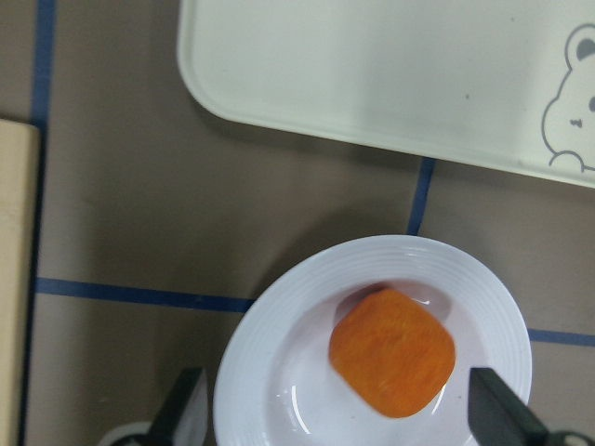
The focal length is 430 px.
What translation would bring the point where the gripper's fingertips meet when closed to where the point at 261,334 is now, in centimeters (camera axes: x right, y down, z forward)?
(-3.6, 1.0, 10.5)

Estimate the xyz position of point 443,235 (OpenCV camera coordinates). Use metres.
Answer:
(0.105, 0.008, 0.314)

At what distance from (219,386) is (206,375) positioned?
3.7cm

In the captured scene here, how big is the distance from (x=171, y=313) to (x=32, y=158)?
0.405 feet

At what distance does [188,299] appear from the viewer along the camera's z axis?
0.283m

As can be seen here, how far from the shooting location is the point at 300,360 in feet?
0.953

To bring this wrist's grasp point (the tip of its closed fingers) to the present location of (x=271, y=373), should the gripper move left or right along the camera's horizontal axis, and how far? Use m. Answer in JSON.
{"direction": "left", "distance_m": 0.031}

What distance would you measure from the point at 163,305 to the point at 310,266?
0.330 ft

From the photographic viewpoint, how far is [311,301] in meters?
0.272

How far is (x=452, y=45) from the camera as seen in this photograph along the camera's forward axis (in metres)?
0.287

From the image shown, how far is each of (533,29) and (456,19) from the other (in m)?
0.059

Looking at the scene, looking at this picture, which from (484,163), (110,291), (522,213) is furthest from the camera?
(522,213)

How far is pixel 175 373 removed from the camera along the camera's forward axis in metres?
0.291

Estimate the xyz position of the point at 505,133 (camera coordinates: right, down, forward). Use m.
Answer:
(0.146, -0.065, 0.307)

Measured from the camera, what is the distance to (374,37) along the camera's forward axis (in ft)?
0.902

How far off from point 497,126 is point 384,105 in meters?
0.087

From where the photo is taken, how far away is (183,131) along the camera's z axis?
264mm

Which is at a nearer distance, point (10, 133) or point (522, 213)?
point (10, 133)

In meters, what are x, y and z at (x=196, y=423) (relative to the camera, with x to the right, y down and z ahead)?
(-0.032, 0.062, 0.134)

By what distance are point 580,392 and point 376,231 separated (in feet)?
0.802

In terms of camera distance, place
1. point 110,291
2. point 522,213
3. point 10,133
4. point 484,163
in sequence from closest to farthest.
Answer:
point 10,133, point 110,291, point 484,163, point 522,213

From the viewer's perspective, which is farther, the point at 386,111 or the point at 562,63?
the point at 562,63

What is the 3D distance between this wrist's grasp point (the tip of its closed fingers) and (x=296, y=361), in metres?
0.134

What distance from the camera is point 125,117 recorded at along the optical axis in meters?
0.255

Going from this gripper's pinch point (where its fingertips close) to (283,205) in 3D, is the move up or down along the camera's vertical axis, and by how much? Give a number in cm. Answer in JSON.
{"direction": "up", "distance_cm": 7.0}

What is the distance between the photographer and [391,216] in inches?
11.91
